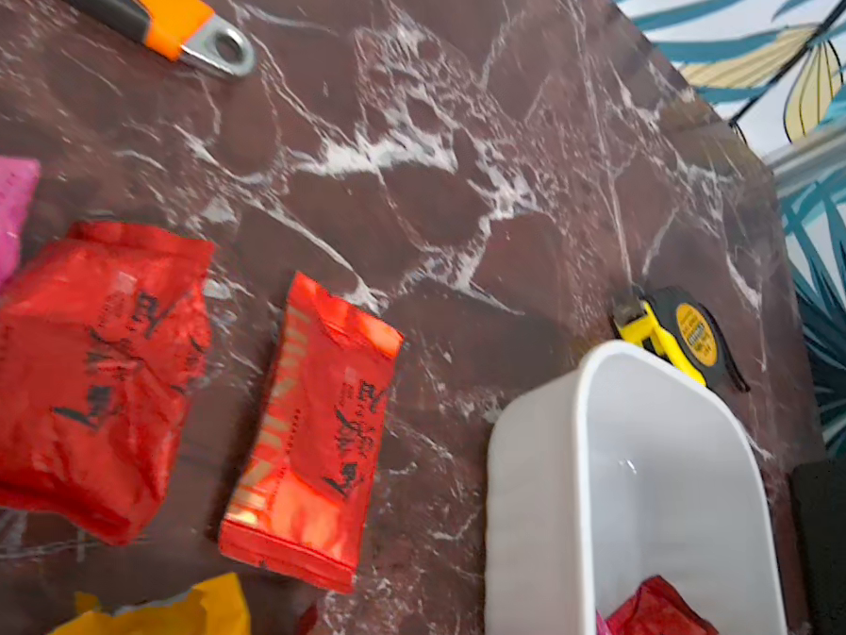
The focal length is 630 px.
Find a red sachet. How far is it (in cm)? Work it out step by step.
Pixel: (73, 409)
Edge pixels: (43, 510), (129, 224)
Apparent size = √((129 − 43)² + (510 − 224)²) = 299 px
Actual size ≈ 8.3 cm
Distance = focal length × actual size / apparent size = 630 × 8.3 / 299 = 17.5 cm
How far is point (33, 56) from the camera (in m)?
0.22
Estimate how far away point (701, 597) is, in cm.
34.2
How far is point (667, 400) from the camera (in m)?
0.32
